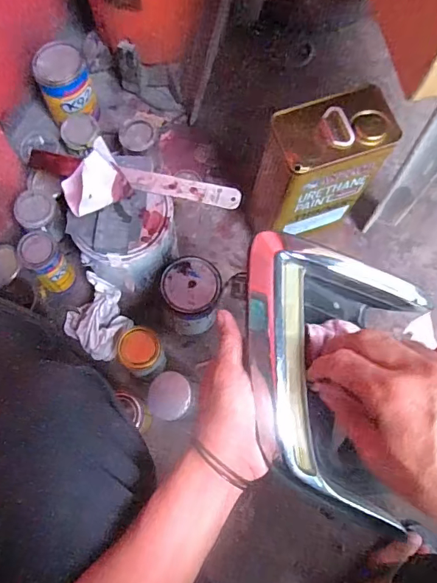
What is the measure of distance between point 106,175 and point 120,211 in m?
0.062

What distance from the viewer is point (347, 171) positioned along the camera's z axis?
0.713 meters

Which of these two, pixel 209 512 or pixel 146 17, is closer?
pixel 209 512

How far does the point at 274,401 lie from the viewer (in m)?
0.369

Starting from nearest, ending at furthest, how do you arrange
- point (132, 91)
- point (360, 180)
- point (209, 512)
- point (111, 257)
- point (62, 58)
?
point (209, 512)
point (111, 257)
point (360, 180)
point (62, 58)
point (132, 91)

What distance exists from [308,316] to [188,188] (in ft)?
1.164

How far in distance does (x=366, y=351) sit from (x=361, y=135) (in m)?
0.457

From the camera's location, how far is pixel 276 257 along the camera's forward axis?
0.382m

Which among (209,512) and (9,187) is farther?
(9,187)

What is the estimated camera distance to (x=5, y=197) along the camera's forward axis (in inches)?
30.40

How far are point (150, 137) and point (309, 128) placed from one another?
319 millimetres

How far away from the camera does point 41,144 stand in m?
0.858

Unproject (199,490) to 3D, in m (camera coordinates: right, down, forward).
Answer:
(-0.016, 0.164, 0.339)

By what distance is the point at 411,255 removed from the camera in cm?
90.4

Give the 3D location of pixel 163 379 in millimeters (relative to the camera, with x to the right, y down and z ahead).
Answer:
(-93, 147, 700)

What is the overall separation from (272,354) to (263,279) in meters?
0.064

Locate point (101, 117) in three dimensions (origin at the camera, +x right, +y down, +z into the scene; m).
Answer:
(-0.281, -0.401, 1.051)

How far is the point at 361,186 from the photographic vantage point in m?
0.771

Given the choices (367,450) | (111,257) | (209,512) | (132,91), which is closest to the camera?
(367,450)

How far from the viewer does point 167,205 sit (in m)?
0.691

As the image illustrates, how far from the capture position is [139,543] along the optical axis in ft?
1.034

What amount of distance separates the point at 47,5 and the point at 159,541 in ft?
3.482

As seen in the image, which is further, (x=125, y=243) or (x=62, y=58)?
(x=62, y=58)
